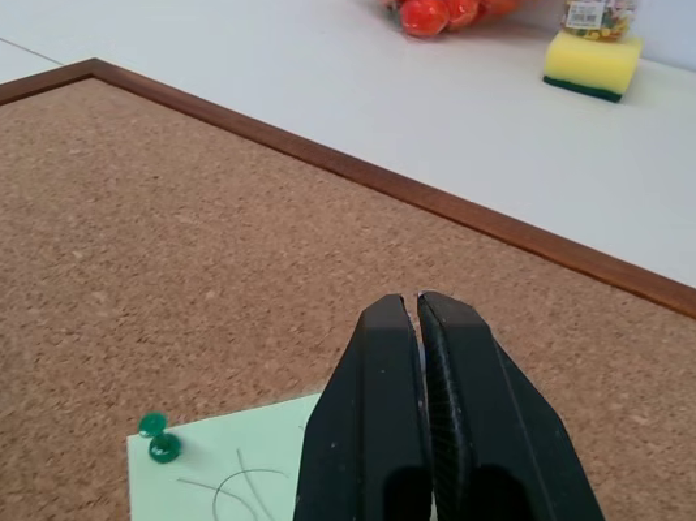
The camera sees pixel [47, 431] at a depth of 5.3 in.
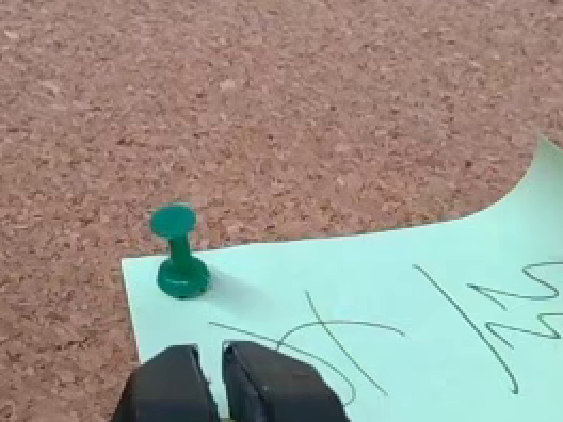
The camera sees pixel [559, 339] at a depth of 4.7 in.
